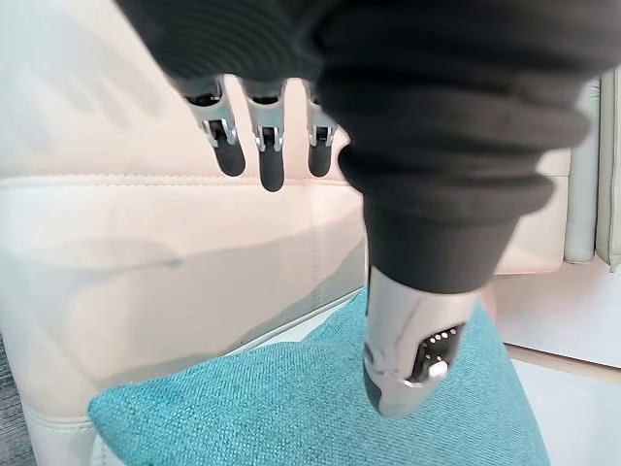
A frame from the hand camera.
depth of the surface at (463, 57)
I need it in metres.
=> 0.045 metres.
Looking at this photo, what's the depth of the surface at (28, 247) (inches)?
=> 8.5 inches.
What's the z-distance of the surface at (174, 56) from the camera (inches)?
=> 2.8 inches.
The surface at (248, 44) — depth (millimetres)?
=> 64 millimetres.
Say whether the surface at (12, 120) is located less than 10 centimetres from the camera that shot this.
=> Nope.
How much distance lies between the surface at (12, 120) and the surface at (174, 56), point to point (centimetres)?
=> 23.9 centimetres.
